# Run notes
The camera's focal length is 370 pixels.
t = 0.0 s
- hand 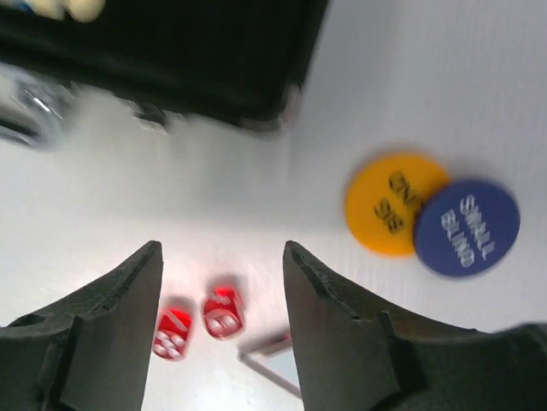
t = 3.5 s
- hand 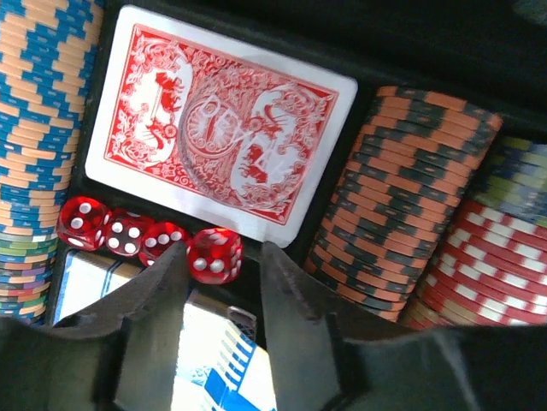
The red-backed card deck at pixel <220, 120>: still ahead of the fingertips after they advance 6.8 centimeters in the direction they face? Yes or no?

no

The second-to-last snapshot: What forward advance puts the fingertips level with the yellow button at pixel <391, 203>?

2.4 centimeters

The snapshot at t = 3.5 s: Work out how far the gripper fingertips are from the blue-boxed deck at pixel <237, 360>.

4.7 centimeters

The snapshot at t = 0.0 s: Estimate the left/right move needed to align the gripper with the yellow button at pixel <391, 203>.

7.6 centimeters to the right

